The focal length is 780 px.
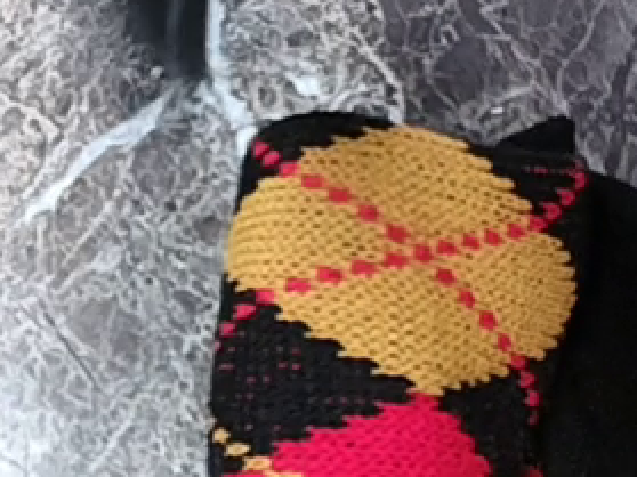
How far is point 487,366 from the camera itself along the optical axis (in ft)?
0.29

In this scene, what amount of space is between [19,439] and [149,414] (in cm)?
2.1

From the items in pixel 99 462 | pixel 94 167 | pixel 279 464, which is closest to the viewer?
pixel 279 464

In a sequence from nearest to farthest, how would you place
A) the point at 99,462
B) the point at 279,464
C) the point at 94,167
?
the point at 279,464 → the point at 99,462 → the point at 94,167

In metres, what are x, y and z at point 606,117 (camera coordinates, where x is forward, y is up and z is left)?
(0.137, 0.022, -0.053)

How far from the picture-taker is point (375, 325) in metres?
0.08

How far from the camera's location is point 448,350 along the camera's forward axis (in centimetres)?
8.6

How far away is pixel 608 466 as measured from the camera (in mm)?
108

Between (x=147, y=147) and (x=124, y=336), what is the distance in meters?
0.03

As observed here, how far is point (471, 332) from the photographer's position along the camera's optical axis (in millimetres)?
87

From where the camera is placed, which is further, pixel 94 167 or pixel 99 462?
pixel 94 167

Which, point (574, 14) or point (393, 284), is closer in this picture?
point (393, 284)

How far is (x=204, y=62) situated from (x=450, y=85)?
45 millimetres

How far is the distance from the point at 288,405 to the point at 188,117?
0.229 ft

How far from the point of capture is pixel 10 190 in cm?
13.0

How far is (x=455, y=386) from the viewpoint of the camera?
0.278 ft

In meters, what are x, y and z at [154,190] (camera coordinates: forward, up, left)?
(0.130, 0.008, 0.028)

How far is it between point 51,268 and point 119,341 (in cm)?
1.8

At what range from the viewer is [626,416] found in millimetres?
112

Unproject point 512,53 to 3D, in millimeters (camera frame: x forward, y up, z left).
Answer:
(143, 35, -37)

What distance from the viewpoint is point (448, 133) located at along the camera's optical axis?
135mm

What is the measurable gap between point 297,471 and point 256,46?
8.8 cm
